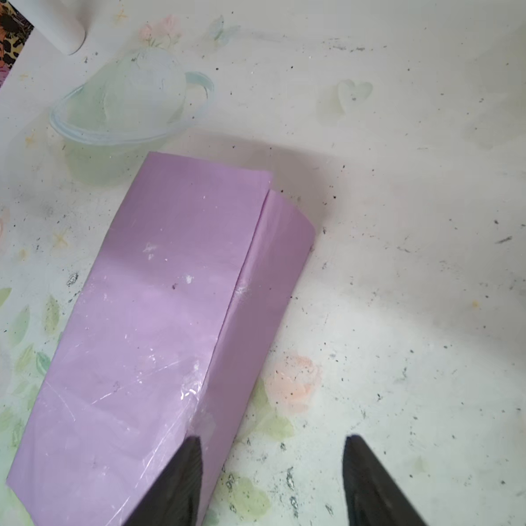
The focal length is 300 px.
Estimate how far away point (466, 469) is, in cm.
20.0
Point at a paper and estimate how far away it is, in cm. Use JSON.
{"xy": [167, 313], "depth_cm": 20.8}
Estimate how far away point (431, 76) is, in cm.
26.6
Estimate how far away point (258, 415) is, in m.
0.251
